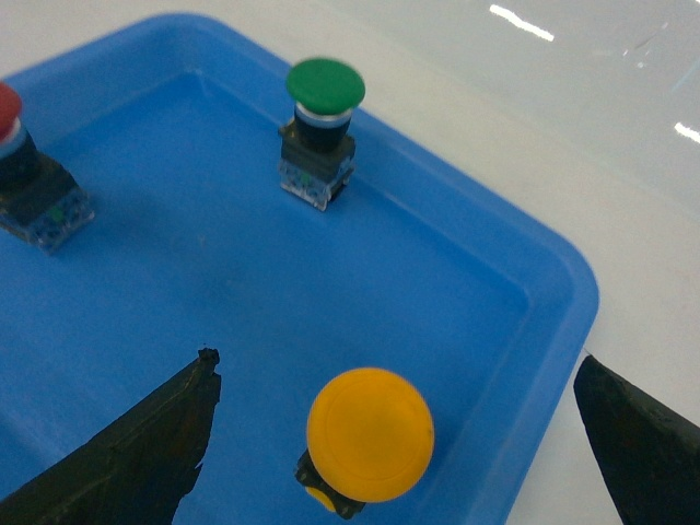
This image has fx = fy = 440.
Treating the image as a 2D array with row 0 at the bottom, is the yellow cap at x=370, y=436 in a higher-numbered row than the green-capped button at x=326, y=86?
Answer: no
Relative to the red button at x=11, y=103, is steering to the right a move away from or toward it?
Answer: away from
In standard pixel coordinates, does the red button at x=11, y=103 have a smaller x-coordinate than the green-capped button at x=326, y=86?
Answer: yes
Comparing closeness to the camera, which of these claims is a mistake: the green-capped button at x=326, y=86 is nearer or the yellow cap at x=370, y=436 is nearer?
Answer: the green-capped button is nearer
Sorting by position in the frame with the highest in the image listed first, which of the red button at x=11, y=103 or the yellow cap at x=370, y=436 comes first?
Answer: the red button
